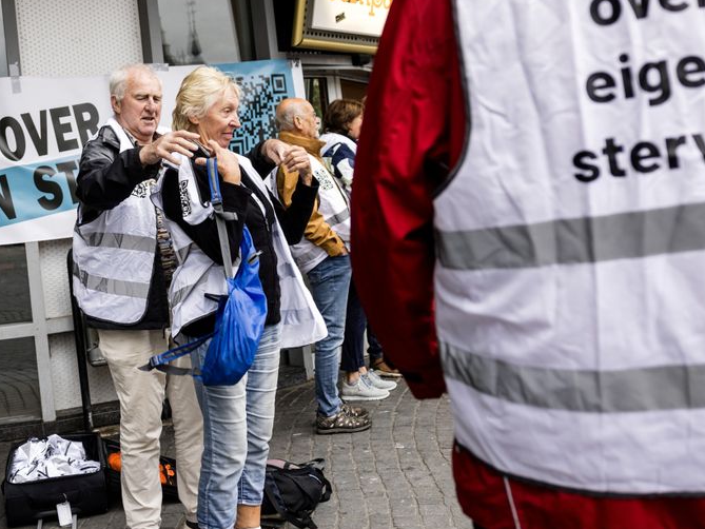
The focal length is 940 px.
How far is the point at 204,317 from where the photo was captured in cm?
333

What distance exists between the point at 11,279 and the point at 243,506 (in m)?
3.32

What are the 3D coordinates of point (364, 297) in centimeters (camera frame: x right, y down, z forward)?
(2, 6, 179)

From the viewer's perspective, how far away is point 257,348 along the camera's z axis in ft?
11.3

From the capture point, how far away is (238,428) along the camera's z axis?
3459 mm

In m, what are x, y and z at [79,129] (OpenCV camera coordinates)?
(-1.80, -0.90, 6.23)

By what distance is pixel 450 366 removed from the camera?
1694 mm

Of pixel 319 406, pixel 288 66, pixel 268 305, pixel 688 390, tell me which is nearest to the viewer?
pixel 688 390

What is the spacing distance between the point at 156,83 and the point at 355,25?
12.3 ft

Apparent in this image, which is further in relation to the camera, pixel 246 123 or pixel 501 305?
pixel 246 123

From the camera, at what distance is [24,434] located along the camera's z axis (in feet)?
20.5

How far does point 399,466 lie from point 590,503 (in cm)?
367

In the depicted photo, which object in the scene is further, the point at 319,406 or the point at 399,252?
the point at 319,406

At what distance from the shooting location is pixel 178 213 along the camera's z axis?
133 inches

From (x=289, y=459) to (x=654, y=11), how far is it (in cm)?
424

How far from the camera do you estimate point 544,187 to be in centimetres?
152

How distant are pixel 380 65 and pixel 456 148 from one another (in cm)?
20

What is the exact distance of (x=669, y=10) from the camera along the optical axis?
1.48 meters

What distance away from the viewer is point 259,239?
3536mm

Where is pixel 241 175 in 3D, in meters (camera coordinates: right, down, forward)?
(-0.41, -0.33, 3.53)

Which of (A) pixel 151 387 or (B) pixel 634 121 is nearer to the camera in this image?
(B) pixel 634 121

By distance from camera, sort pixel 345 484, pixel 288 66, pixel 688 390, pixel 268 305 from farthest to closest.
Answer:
pixel 288 66, pixel 345 484, pixel 268 305, pixel 688 390

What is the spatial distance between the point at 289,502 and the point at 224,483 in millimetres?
898
